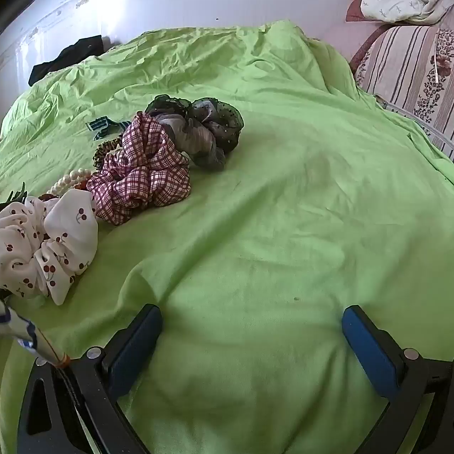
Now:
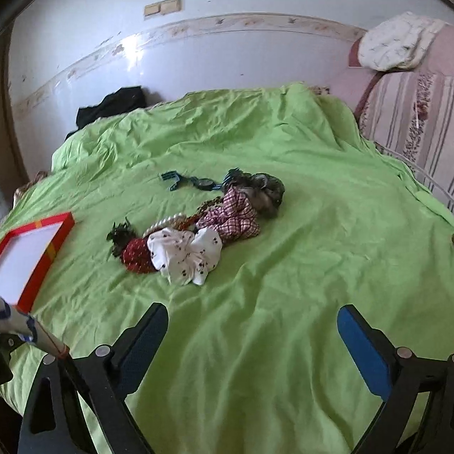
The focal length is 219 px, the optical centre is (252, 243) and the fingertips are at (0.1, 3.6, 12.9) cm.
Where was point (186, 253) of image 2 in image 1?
[39, 242]
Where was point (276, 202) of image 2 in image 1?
[225, 144]
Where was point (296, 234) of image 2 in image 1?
[254, 198]
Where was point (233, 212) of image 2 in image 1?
[136, 158]
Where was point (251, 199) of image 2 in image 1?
[176, 134]
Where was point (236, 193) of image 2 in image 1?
[143, 122]
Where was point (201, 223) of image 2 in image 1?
[92, 181]
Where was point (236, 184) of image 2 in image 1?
[155, 113]
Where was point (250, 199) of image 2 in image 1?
[175, 135]
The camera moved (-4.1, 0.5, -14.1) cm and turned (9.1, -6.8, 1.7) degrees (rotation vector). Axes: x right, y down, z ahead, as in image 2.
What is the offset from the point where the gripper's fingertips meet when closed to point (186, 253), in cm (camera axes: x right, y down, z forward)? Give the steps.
Same point in image 1: (39, 242)
Lens distortion: too large to triangulate
Estimated depth ~ 22.9 cm
Right of the camera ~ -7.2 cm
Down from the camera ~ 1.0 cm
From the fingertips = (right, down, depth) - fingertips = (-7.2, 1.0, 22.9) - (0.1, 3.6, 12.9) = (-7.3, -2.6, 10.0) cm
Between the fingers? no
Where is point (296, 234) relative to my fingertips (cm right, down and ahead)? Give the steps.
Same point in image 1: (254, 198)
Lens distortion: small
With the camera's turn undone = (254, 198) rotated by (-9.1, 6.8, -1.7) degrees = (279, 233)
Shift in x = 279 - 296 = -17 px
Pixels from centre = 279 - 252 = 27 px
Depth = (focal length * move right - pixels from centre * move ahead) / shift = (219 * (-4.1) - 27 * (-14.1)) / (-17) = (-897.9 - (-380.7)) / (-17) = -517.2 / (-17) = 30.4 cm
Right of the camera = (x - centre x) * depth / focal length = (296 - 252) * 30.4 / 219 = 6.1 cm
Down from the camera = (y - centre y) * depth / focal length = (234 - 243) * 30.4 / 219 = -1.2 cm
From the fingertips = (right, down, depth) - fingertips = (6.1, -1.2, 30.4) - (0.1, 3.6, 12.9) = (6.0, -4.8, 17.5) cm
Between the fingers? no
